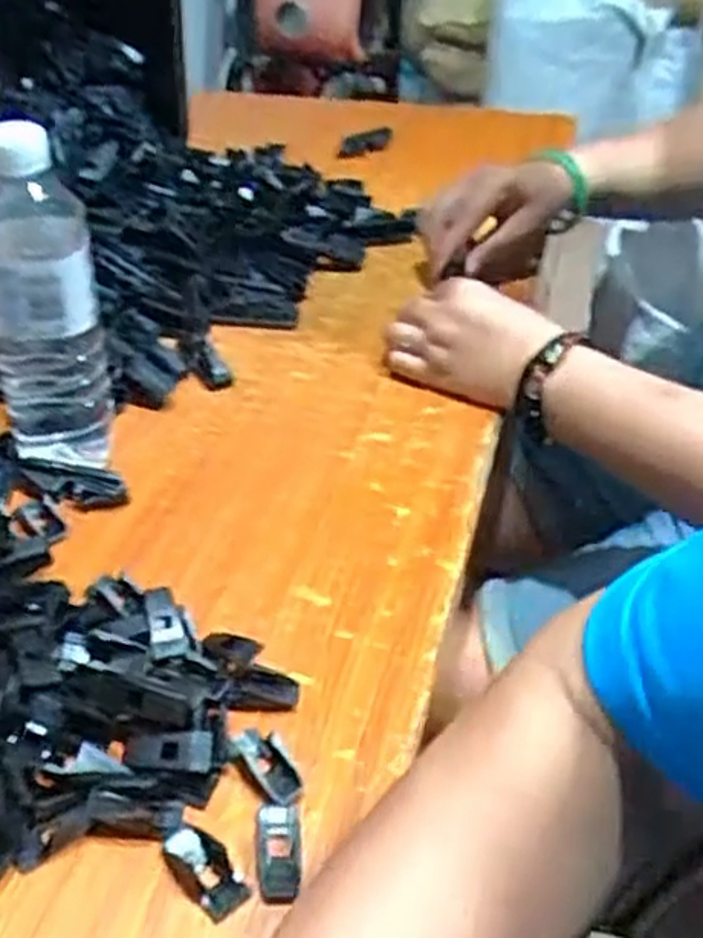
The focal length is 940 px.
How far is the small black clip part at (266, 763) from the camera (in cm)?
42.2
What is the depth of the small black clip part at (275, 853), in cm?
39.2
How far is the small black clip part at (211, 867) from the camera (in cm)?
38.4
